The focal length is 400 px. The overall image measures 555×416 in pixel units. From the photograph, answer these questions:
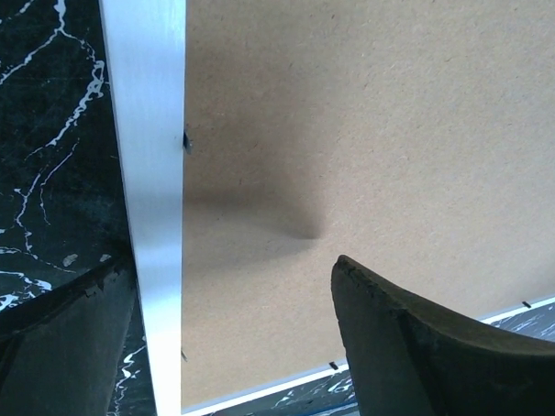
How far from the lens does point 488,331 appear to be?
82 mm

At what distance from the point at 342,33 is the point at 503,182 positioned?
129mm

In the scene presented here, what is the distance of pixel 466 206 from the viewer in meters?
0.193

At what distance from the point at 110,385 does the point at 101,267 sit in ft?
0.118

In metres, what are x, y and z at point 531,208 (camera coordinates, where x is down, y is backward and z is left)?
(0.000, -0.225, -0.135)

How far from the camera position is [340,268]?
136 mm

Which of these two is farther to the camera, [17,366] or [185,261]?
[185,261]

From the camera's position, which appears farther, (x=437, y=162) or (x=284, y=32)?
(x=437, y=162)

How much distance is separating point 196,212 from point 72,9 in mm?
65

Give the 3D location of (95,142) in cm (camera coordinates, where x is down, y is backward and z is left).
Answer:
(-1.8, -10.3, 4.9)

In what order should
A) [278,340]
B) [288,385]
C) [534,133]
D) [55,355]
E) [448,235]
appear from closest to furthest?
[55,355]
[534,133]
[448,235]
[278,340]
[288,385]

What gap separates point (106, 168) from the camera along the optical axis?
0.110 metres

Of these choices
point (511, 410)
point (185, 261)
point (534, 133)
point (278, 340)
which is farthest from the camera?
point (278, 340)

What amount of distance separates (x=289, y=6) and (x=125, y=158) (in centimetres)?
5.4

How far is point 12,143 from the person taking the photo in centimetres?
9.3

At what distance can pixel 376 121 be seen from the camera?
4.95 inches

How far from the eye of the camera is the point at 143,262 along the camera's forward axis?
133mm

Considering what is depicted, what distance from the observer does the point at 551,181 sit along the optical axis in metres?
0.210

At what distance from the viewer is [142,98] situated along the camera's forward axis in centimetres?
8.9

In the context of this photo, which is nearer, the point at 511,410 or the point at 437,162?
the point at 511,410

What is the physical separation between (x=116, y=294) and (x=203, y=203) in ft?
0.130

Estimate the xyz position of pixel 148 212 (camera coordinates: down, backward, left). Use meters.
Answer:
(0.001, -0.116, 0.039)

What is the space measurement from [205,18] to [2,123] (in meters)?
0.055
